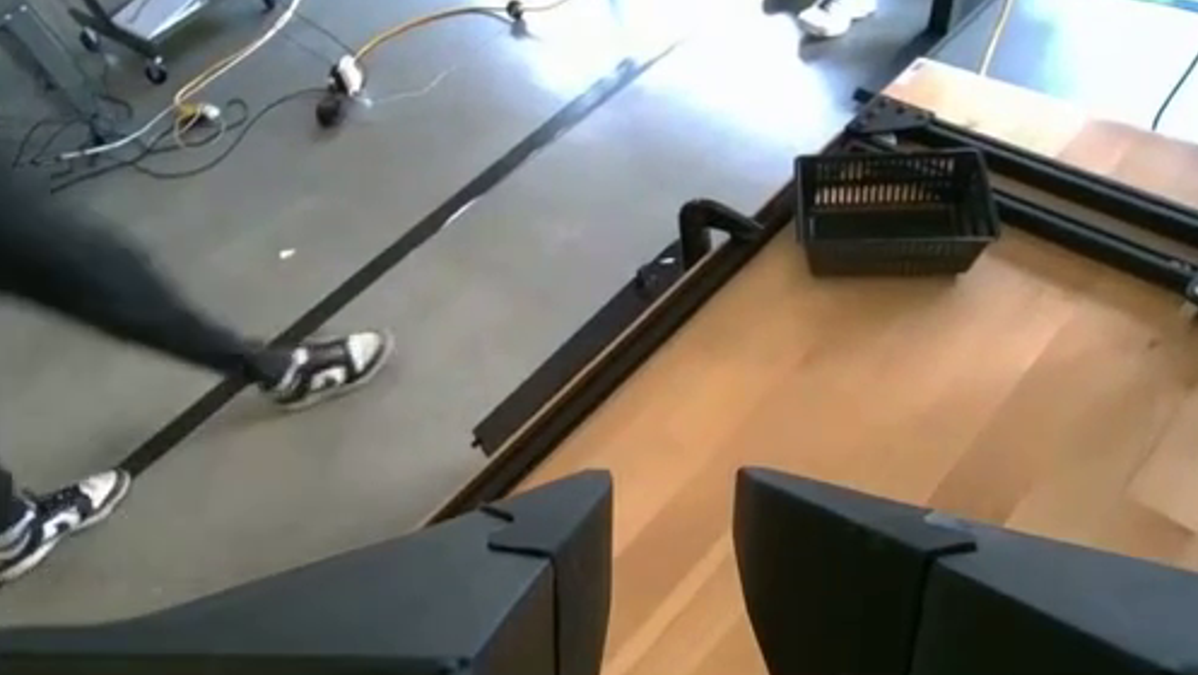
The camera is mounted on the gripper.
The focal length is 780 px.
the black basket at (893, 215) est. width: 16.5 cm
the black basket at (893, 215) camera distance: 71.7 cm
